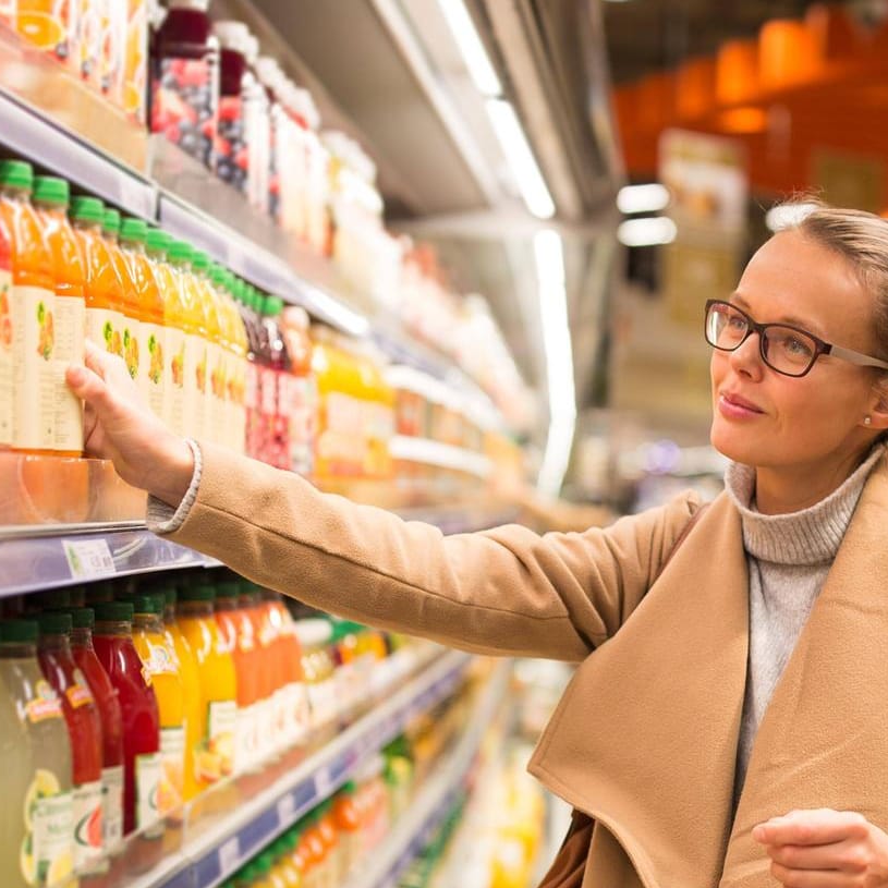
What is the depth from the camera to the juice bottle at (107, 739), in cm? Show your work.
Opposite edges: (84, 606), (121, 852)
Real span parallel to the image plane ~ 28.4 cm
Span in pixels = sqrt((121 - 84)**2 + (852 - 606)**2) = 249 px
Focal length ~ 1660 px
Depth = focal length * real span / span in pixels = 1660 * 28.4 / 249 = 189.3 cm
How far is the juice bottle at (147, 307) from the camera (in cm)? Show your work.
Opposite edges: (135, 218), (157, 415)
Real span parallel to the image plane ~ 22.0 cm
Span in pixels = sqrt((157 - 135)**2 + (415 - 218)**2) = 198 px
Depth = focal length * real span / span in pixels = 1660 * 22.0 / 198 = 184.4 cm
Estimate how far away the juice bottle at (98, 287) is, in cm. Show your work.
Opposite edges: (92, 196), (110, 353)
Real span parallel to the image plane ~ 16.3 cm
Span in pixels = sqrt((110 - 92)**2 + (353 - 196)**2) = 158 px
Depth = focal length * real span / span in pixels = 1660 * 16.3 / 158 = 171.3 cm
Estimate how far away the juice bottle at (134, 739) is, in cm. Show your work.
Opposite edges: (112, 601), (153, 836)
Real span parallel to the image plane ~ 28.4 cm
Span in pixels = sqrt((153 - 112)**2 + (836 - 601)**2) = 239 px
Depth = focal length * real span / span in pixels = 1660 * 28.4 / 239 = 197.3 cm
